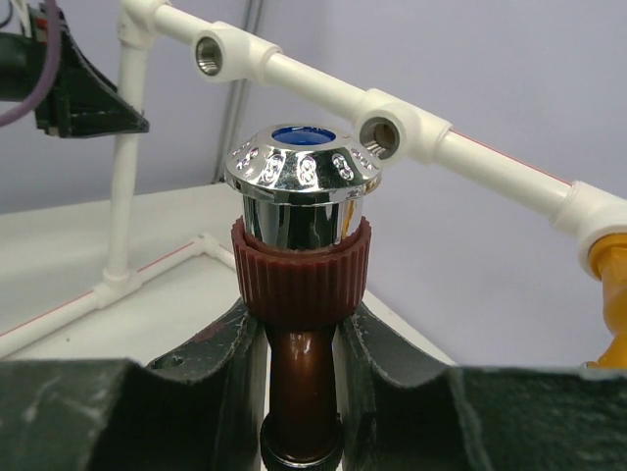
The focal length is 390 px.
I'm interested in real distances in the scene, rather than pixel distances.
- Measure how far the spot at pixel (384, 252) and the spot at pixel (387, 84) are from each other.
- 295 mm
- Measure how far the spot at pixel (513, 140) and the spot at pixel (193, 219) are from each other.
- 584 mm
- Measure how far the spot at pixel (425, 365) and the spot at pixel (31, 294) are from each other.
- 595 mm
- Would the spot at pixel (384, 252) be more than 600 mm from the camera in this shot?
- yes
- What's the range from the camera to the spot at pixel (561, 364)?
- 559 mm
